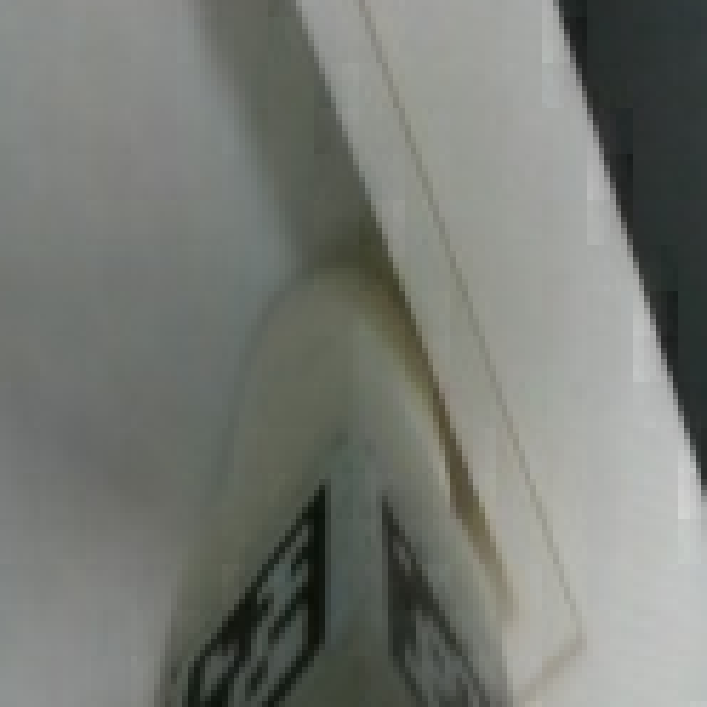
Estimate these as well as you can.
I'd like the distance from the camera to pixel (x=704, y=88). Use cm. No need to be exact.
Estimated at 15 centimetres.

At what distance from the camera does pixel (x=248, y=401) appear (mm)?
Roughly 141 millimetres.

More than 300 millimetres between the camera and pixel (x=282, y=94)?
No.

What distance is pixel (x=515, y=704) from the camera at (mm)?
Looks like 135 millimetres.

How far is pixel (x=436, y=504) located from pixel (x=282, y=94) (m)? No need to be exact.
Best guess: 0.05 metres.

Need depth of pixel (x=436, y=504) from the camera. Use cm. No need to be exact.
It's roughly 12 centimetres from the lens.

